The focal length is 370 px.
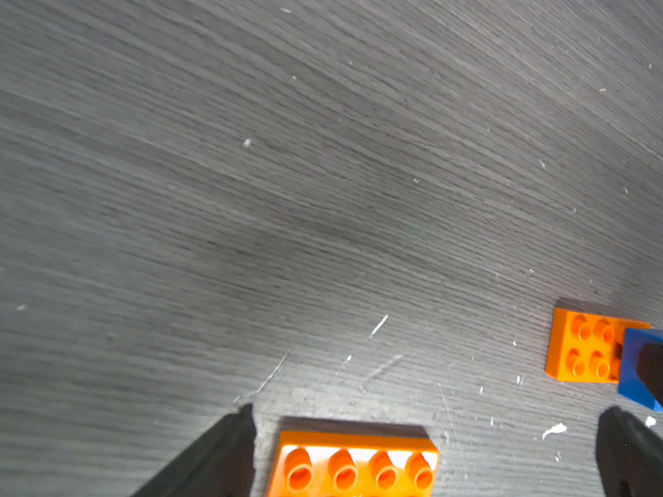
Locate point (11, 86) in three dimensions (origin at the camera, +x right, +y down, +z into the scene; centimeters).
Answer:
(-8.5, -4.3, 12.3)

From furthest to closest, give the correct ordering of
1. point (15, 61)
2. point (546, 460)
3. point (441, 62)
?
1. point (546, 460)
2. point (441, 62)
3. point (15, 61)

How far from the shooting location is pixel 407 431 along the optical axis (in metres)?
0.156

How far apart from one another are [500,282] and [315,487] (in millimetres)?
106

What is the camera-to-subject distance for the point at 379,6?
141 millimetres

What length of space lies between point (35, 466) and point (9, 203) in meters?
0.070

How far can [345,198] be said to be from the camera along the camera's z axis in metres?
0.144

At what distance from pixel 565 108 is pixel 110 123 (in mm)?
187

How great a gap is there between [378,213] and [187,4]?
9.0 cm

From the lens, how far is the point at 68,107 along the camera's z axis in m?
0.126

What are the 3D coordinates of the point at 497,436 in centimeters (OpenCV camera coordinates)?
(7.9, 8.3, 16.6)

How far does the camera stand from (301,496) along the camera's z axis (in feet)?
0.461

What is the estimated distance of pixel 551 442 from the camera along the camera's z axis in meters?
0.173

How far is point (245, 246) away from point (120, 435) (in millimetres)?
64

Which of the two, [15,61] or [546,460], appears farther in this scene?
[546,460]

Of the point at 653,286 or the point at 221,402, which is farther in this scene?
the point at 653,286

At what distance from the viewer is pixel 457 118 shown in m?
0.151

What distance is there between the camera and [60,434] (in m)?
0.132

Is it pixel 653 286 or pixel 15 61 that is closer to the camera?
pixel 15 61

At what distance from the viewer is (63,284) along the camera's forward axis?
129 millimetres

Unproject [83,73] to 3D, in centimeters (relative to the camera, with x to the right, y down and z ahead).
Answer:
(-7.0, -4.9, 12.6)

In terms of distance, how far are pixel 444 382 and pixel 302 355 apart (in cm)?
6.3

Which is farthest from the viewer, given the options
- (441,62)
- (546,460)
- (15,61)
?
(546,460)
